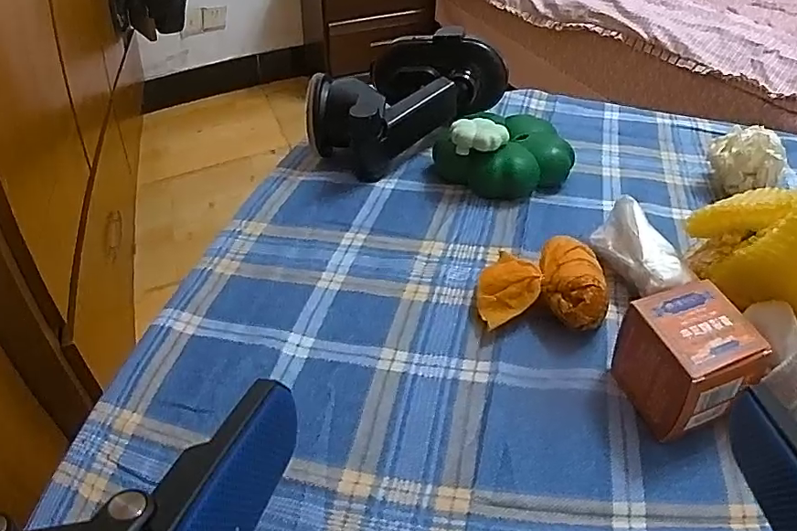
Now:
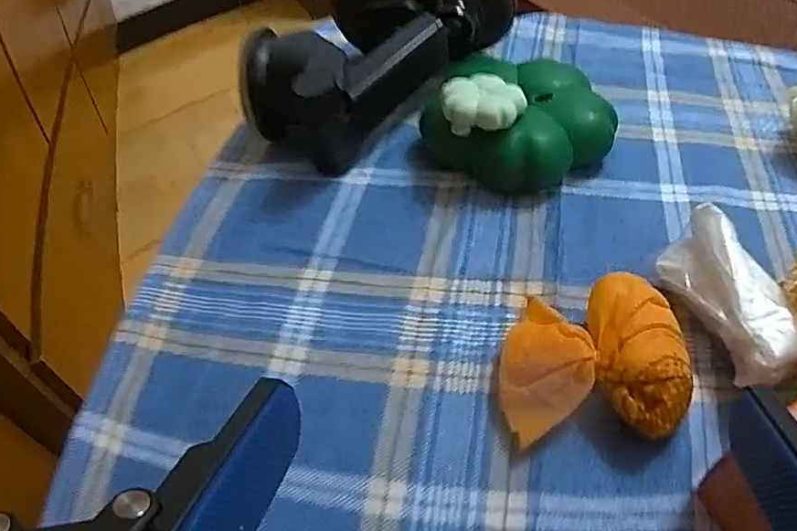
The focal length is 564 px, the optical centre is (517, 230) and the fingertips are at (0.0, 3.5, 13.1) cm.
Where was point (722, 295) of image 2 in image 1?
[631, 249]
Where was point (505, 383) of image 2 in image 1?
[480, 294]
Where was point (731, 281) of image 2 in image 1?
[638, 239]
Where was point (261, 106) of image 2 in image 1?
[320, 130]
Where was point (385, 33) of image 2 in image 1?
[410, 89]
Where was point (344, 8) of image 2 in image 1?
[378, 72]
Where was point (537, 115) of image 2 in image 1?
[517, 147]
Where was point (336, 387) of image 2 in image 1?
[363, 298]
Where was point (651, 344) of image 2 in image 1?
[577, 268]
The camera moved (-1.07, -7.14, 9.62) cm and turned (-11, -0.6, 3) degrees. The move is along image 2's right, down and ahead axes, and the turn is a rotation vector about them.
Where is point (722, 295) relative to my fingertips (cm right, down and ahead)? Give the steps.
Same point in image 1: (631, 249)
Lens distortion: small
Without the rotation = (631, 249) rotated by (11, 0.6, -3) degrees = (637, 134)
Disparity in y = 134 − 295 = -161 px
Pixels from centre = 134 − 230 = -96 px
Depth = (focal length × move down − pixels from centre × move ahead) / disparity = (564 × (-7.14) − (-96) × 9.62) / (-161) = (-4026.96 − (-923.52)) / (-161) = -3103.44 / (-161) = 19.3 cm
Right of the camera ≈ 7.4 cm
Down from the camera ≈ 2.3 cm
From the fingertips = (right, down, depth) − fingertips = (7.4, 2.3, 19.3) − (0.0, 3.5, 13.1) = (7.4, -1.2, 6.2) cm
Between the fingers? no
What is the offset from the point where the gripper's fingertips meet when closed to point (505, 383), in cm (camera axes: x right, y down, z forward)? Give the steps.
Same point in image 1: (480, 294)
Lens distortion: small
Without the rotation = (480, 294) rotated by (11, 0.6, -3) degrees = (487, 187)
Disparity in y = 187 − 383 = -196 px
Pixels from centre = 187 − 230 = -43 px
Depth = (focal length × move down − pixels from centre × move ahead) / disparity = (564 × (-7.14) − (-43) × 9.62) / (-196) = (-4026.96 − (-413.66)) / (-196) = -3613.3 / (-196) = 18.4 cm
Right of the camera = (x − centre x) × depth / focal length = (505 − 517) × 18.4 / 564 = -0.4 cm
Down from the camera = (y − centre y) × depth / focal length = (383 − 230) × 18.4 / 564 = 5.0 cm
From the fingertips = (right, down, depth) − fingertips = (-0.4, 5.0, 18.4) − (0.0, 3.5, 13.1) = (-0.4, 1.5, 5.3) cm
Between the fingers? no
